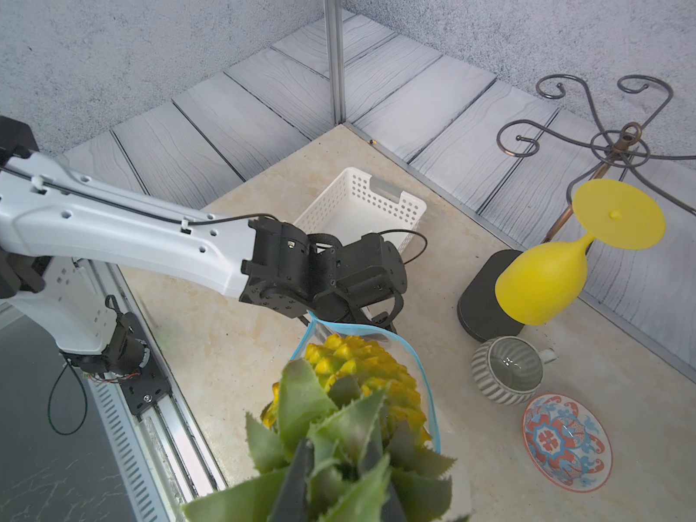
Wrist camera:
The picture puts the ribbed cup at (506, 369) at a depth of 463 mm.
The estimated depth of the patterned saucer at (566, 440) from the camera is 422 mm.
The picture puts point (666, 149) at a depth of 451 mm.
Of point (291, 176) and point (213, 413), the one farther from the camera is point (291, 176).
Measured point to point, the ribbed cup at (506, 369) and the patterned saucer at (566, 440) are 113 mm apart.
